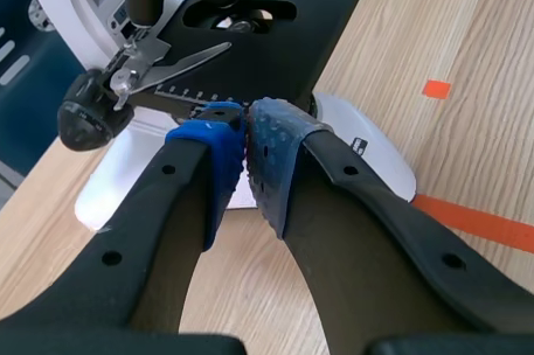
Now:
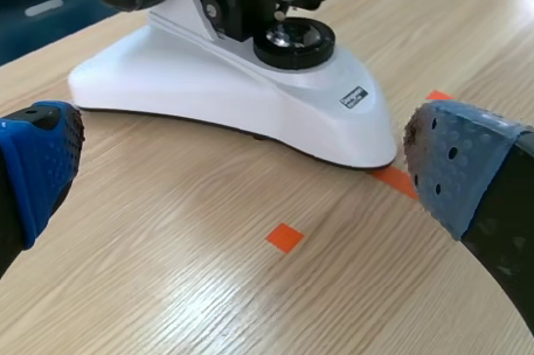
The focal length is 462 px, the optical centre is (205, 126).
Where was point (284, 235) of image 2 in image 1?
hidden
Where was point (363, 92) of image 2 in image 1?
[363, 142]
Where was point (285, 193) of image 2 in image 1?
hidden
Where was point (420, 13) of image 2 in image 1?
out of view
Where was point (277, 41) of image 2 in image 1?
hidden
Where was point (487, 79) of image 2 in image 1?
[477, 44]
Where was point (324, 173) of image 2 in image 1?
hidden
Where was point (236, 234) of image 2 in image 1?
[294, 329]
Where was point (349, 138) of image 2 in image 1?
hidden
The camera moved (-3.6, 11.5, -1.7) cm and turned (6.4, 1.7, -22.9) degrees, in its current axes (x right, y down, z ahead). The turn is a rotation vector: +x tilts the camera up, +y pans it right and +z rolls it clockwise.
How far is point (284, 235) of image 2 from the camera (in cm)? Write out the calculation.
Same point in image 1: hidden, so can't triangulate
Estimated depth ≈ 32.3 cm
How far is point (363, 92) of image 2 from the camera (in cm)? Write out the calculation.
Same point in image 1: (363, 142)
Lens distortion: small
With the camera's turn undone = (363, 142) rotated by (-6.4, -1.7, 22.9) degrees = (322, 251)
Disparity in y = 251 - 92 = 159 px
Pixels from centre = 251 - 126 = 125 px
Depth = (focal length · move down - pixels from centre · move ahead) / disparity = (462 · 11.5 - 125 · (-1.7)) / 159 = (5313 - (-212.5)) / 159 = 5525.5 / 159 = 34.8 cm
